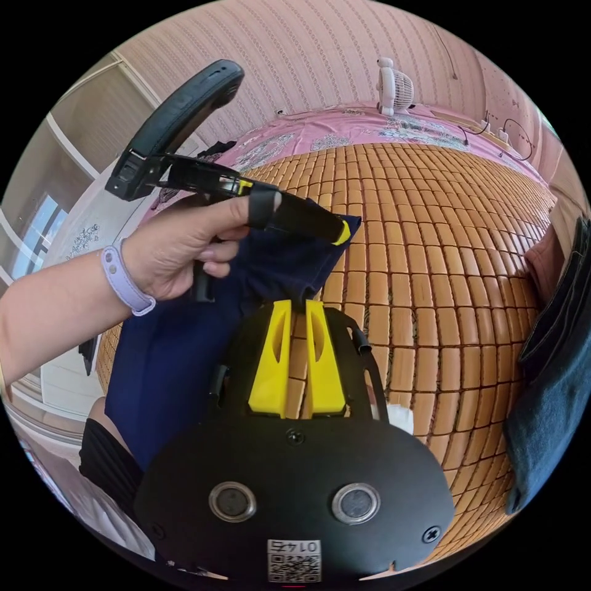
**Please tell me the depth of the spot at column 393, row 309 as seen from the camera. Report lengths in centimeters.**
Around 13.4 centimeters.

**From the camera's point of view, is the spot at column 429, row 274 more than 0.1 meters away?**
Yes

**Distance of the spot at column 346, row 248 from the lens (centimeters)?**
Depth: 17.4 centimeters.

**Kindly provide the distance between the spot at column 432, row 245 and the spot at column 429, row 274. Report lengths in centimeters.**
Close to 3.9 centimeters.

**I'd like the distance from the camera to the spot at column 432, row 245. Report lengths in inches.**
I'd say 5.7 inches.

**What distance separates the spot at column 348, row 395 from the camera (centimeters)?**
Its depth is about 6.0 centimeters.

